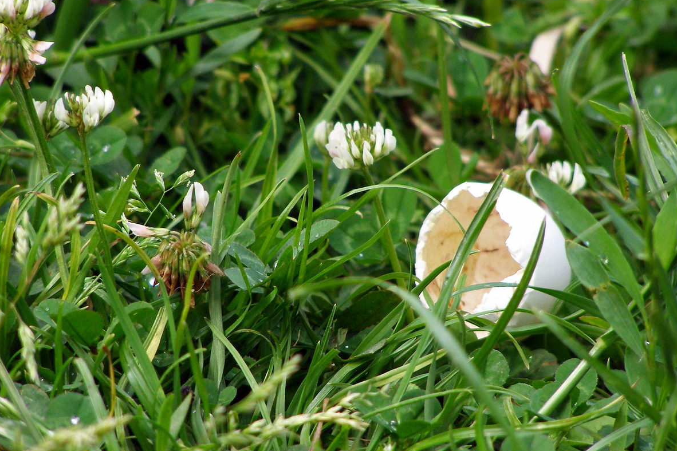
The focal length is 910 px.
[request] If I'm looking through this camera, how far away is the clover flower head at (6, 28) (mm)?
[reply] 169 millimeters
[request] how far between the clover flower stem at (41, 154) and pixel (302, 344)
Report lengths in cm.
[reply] 6.3 centimeters
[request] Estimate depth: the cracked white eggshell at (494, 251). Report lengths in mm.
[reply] 201 millimeters
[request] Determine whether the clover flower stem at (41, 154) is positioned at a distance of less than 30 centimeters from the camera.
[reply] Yes
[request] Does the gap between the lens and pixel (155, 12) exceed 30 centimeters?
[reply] No
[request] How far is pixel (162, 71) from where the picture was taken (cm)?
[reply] 23.9 centimeters
